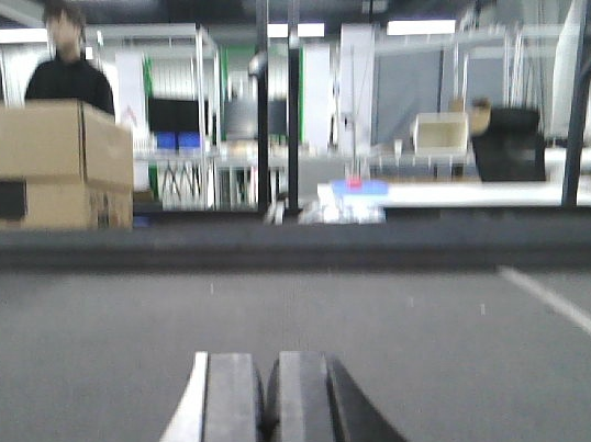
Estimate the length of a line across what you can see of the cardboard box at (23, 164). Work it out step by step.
Physical size ≈ 20.4 cm
Opposite edges: (23, 109), (23, 226)
Size in the image = 226 - 109 = 117 px
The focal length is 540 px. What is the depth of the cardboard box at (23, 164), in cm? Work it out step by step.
Depth = focal length · physical size / size in the image = 540 · 20.4 / 117 = 94.2 cm
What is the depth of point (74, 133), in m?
0.942
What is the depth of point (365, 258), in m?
0.927
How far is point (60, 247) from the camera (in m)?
0.952
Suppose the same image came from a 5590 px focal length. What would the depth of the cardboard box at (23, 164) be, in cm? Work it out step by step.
Depth = focal length · physical size / size in the image = 5590 · 20.4 / 117 = 974.7 cm
